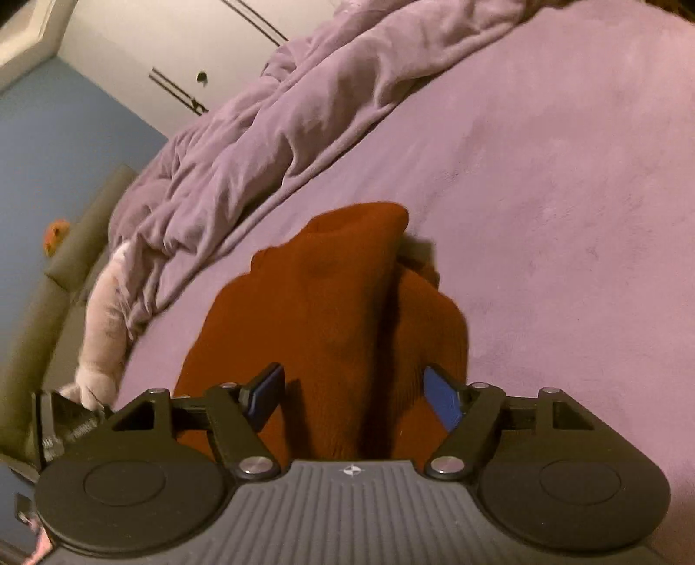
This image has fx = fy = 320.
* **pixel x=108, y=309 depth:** 31.2 inches
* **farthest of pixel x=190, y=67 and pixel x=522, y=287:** pixel x=190, y=67
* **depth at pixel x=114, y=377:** 32.0 inches
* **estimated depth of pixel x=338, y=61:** 14.3 inches
